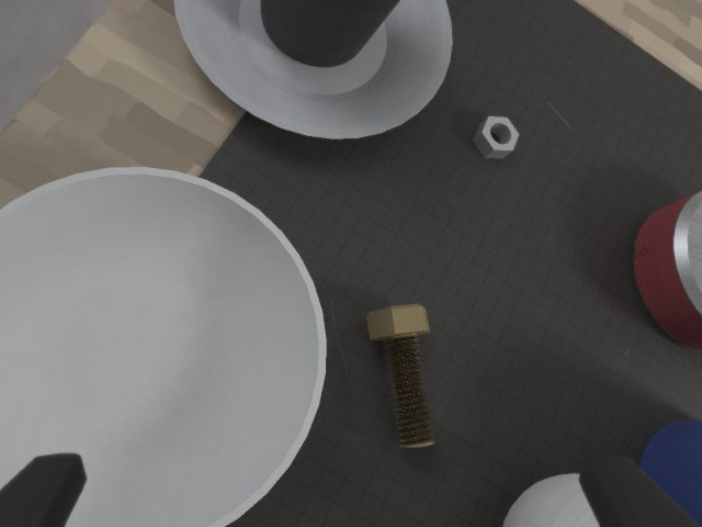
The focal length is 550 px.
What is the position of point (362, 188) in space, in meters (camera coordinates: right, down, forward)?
(0.006, -0.037, 0.274)

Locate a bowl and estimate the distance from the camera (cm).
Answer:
(122,349), 22.1 cm

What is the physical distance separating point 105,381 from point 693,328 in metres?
0.28

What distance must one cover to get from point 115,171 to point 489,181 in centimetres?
18.5

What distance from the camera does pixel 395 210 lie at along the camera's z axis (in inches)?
10.85

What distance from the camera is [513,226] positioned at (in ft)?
0.96

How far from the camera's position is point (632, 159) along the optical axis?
0.33 m

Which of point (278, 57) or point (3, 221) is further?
point (278, 57)

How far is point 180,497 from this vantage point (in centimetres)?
20.2

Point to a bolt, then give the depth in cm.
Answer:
(402, 345), 23.9 cm

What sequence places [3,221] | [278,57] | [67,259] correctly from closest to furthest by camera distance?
[3,221] < [67,259] < [278,57]

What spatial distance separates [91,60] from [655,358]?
319 mm

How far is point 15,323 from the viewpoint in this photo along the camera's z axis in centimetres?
20.7

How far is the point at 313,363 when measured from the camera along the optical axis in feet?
0.70

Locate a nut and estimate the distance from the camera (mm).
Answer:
(501,131), 300 mm

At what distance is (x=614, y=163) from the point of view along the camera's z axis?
0.32 metres

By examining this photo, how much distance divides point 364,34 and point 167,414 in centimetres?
18.7

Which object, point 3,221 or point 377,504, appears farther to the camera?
point 377,504

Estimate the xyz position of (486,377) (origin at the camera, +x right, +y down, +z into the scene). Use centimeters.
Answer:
(6.5, 5.5, 26.7)

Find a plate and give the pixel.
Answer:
(321,92)

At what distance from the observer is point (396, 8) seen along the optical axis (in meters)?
0.30
